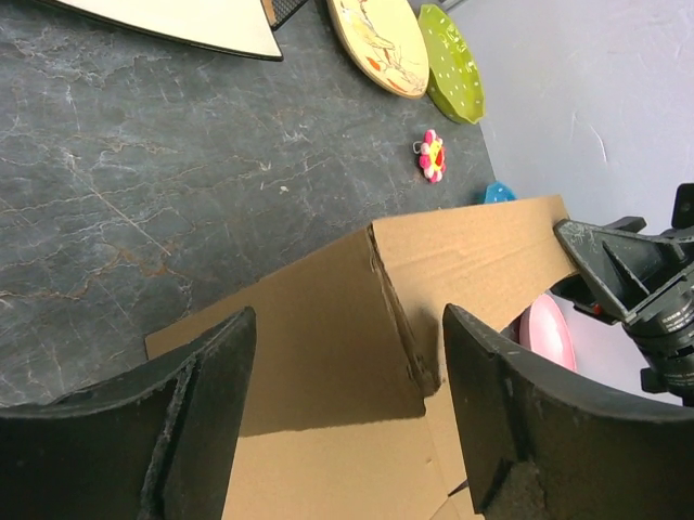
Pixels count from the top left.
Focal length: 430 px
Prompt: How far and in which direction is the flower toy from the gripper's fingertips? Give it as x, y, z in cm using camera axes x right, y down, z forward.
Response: [10.2, -15.8, 39.2]

